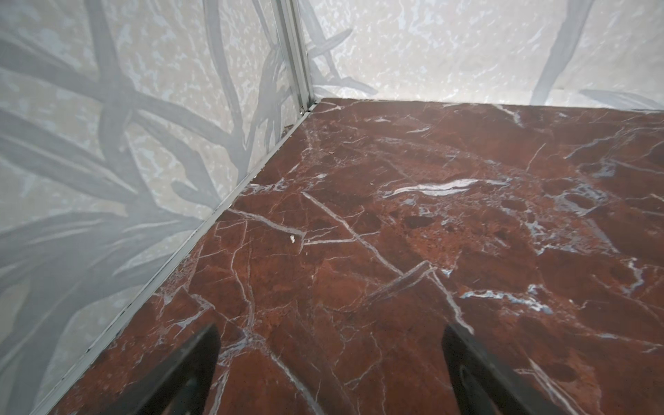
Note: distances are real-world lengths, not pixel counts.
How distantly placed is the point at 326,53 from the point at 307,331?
424mm

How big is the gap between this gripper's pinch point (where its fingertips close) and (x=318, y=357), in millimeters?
79

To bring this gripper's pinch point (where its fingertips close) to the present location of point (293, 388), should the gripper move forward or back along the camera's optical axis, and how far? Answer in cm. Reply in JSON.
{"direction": "forward", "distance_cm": 5.5}

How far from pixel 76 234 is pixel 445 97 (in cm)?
50.4

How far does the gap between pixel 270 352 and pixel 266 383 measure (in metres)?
0.017

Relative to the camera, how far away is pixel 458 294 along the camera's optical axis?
0.172 metres

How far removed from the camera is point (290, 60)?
0.422 metres

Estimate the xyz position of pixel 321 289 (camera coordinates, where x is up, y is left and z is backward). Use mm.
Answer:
(-63, 8, -190)

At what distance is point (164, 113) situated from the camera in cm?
26.4

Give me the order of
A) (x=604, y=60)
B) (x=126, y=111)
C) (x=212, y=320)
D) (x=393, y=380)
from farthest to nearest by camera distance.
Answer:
(x=604, y=60), (x=126, y=111), (x=212, y=320), (x=393, y=380)

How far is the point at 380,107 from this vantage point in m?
0.381

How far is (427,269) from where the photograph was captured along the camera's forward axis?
0.618 feet

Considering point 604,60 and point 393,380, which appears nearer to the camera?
point 393,380

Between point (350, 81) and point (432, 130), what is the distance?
0.200m

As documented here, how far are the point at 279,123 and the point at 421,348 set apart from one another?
0.408m

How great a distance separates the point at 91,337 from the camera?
0.237 metres

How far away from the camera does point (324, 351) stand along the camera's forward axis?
160mm

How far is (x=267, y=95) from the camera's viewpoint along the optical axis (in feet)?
1.323

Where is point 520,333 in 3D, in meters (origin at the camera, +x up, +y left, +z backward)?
(-0.077, -0.123, -0.151)

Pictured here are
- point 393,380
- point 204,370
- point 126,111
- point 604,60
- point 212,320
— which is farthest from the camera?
point 604,60

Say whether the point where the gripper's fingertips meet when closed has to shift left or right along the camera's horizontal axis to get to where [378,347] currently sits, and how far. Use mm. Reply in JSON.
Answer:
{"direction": "right", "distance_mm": 33}

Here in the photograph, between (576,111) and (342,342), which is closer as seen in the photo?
(342,342)

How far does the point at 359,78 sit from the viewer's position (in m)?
0.427

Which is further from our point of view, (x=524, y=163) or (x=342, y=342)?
(x=524, y=163)

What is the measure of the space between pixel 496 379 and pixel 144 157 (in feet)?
1.076

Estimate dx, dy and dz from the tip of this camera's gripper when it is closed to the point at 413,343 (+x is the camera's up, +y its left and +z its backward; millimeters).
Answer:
(-35, -56, -62)

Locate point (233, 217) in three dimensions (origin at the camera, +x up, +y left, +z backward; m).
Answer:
(-0.012, 0.109, -0.260)
